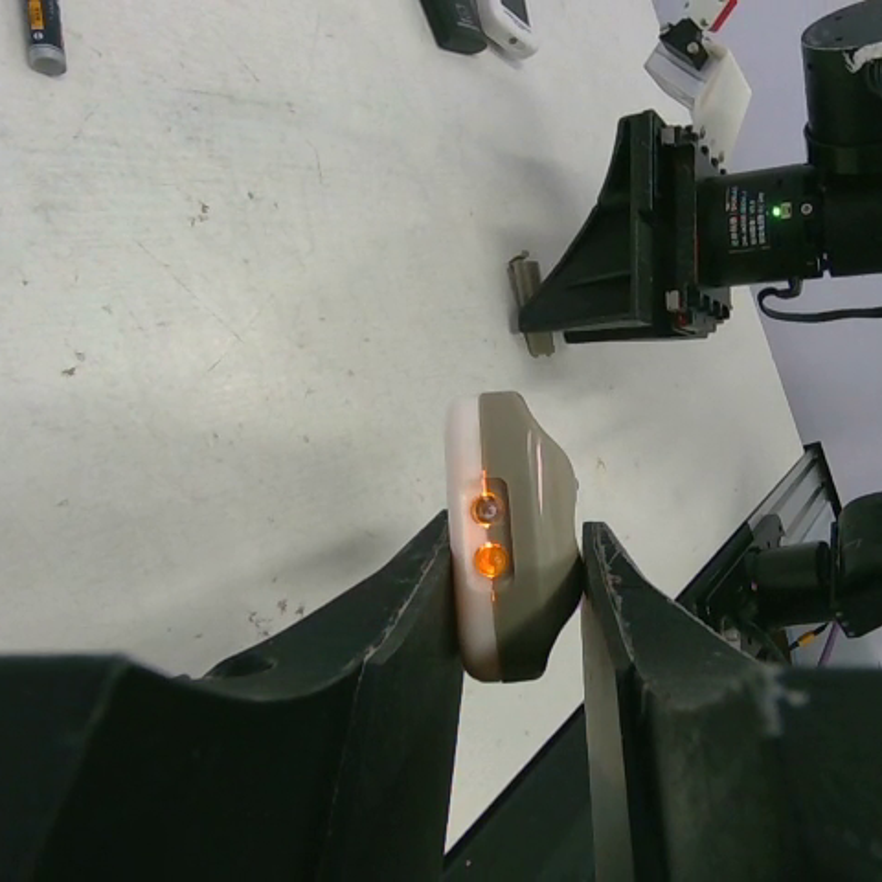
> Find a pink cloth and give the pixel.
I can't find the pink cloth in this picture.
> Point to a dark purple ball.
The camera can't see the dark purple ball from here.
